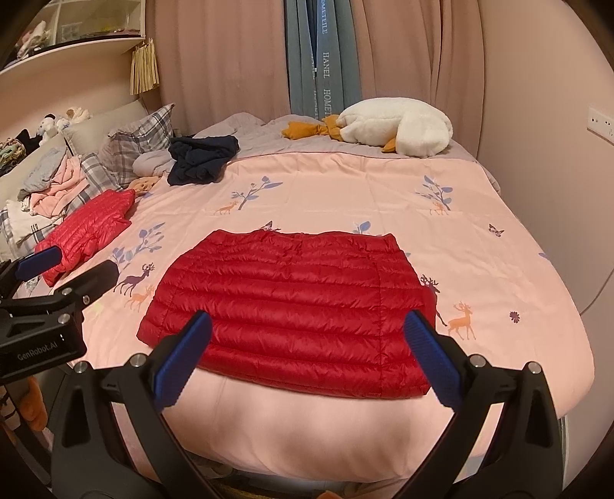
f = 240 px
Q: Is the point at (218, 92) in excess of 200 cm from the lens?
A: No
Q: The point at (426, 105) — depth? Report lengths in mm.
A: 749
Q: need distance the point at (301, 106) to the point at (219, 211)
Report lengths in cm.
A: 107
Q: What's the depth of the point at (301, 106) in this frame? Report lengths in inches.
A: 53
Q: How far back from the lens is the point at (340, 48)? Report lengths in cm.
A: 104
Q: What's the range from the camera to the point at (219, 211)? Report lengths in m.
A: 0.65
